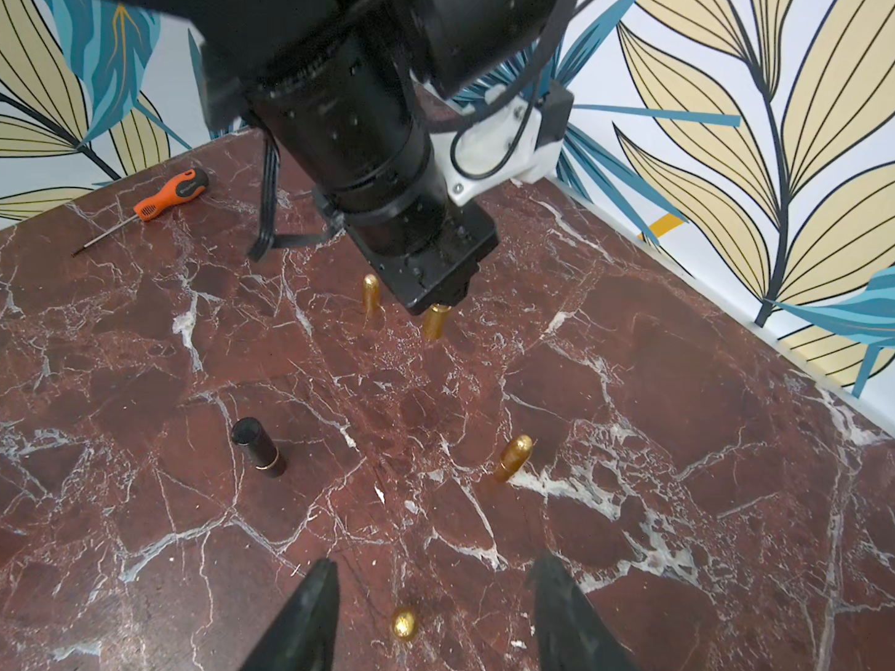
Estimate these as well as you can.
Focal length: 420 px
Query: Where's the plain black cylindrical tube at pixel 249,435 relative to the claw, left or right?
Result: left
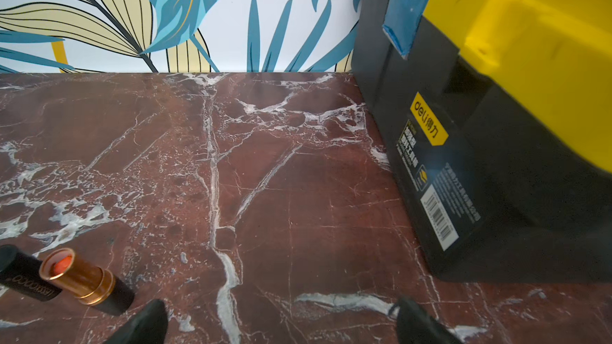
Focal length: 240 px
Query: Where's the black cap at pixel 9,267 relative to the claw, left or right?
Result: left
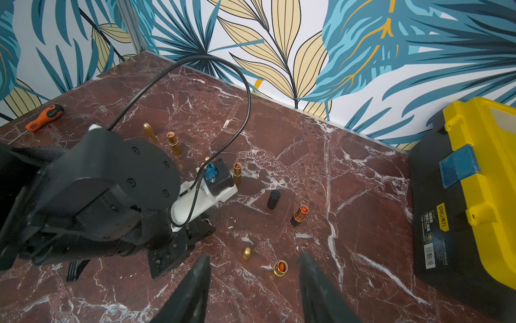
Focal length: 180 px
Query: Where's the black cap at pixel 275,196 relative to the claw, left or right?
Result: right
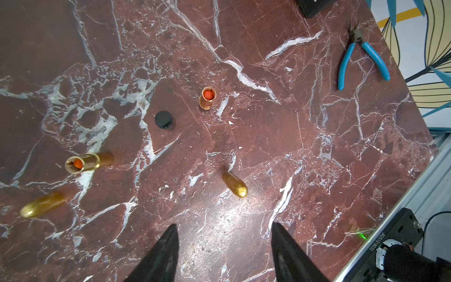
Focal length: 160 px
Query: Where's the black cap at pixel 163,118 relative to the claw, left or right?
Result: left
